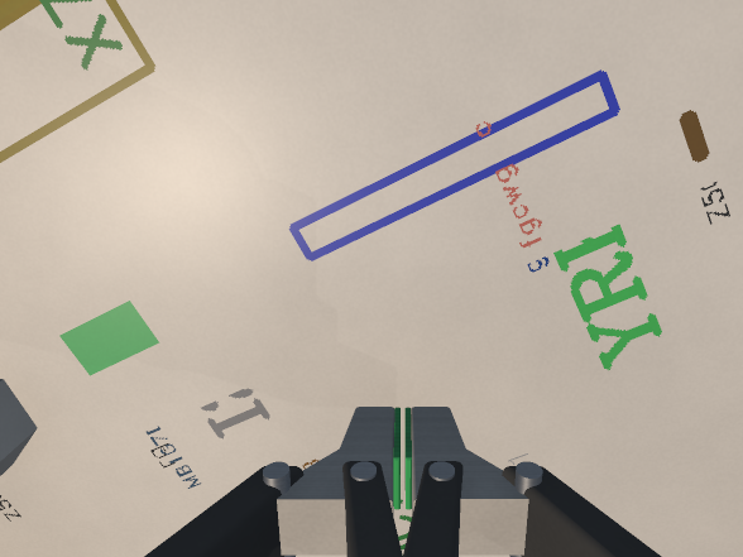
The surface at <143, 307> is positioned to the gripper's left.
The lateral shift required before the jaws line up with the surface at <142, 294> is 2.3 inches left.
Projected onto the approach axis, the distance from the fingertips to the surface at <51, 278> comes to 0.5 inches.
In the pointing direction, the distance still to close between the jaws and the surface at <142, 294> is 0.5 inches.
